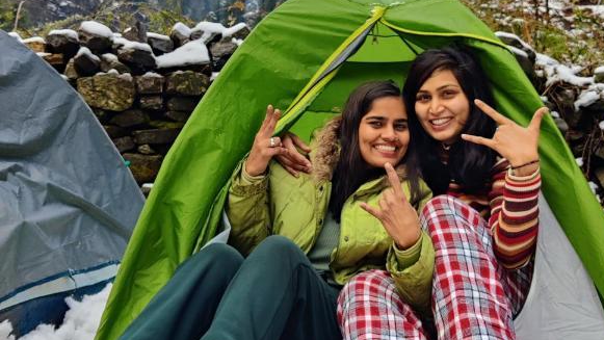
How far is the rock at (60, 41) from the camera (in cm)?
429.3
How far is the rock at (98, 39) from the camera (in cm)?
436.7
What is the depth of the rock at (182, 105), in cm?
444.9
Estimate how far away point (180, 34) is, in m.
4.695
